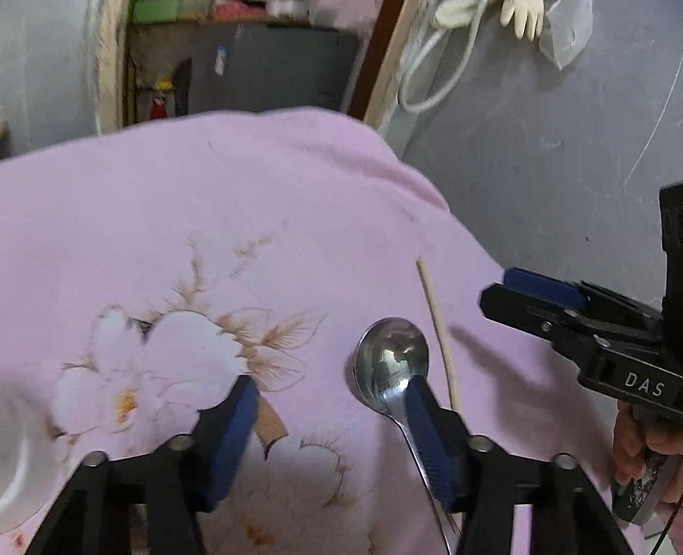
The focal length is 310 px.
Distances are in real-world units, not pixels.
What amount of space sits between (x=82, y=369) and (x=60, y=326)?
0.031 m

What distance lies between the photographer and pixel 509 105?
600 mm

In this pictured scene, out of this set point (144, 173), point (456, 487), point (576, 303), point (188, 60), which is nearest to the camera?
point (456, 487)

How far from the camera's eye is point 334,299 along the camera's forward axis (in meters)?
0.171

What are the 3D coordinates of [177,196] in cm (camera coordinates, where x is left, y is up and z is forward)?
(11.2, 5.8, 19.0)

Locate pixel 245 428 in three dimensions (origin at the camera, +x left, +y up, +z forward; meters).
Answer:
(0.032, -0.049, 0.091)

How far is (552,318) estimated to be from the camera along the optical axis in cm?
12.0

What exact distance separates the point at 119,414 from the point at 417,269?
7.44 inches

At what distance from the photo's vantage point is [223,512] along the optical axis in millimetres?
81

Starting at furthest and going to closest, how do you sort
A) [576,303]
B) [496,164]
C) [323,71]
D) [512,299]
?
[323,71] > [496,164] > [576,303] > [512,299]

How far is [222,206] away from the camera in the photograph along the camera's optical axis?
197mm

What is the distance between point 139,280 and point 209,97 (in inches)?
42.78

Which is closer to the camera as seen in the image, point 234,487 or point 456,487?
point 456,487

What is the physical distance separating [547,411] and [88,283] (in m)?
0.277

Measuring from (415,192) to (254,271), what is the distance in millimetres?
177

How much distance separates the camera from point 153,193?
0.186 m

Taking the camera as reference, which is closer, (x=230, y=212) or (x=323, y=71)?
(x=230, y=212)

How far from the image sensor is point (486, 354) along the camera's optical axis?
16.9 centimetres

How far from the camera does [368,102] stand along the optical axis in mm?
809

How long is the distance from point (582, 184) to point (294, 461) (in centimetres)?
73.5

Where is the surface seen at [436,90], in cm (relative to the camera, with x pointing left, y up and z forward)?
(-27.4, 53.5, 74.7)

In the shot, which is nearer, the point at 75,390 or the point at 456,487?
the point at 456,487

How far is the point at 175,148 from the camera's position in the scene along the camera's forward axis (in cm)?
23.0
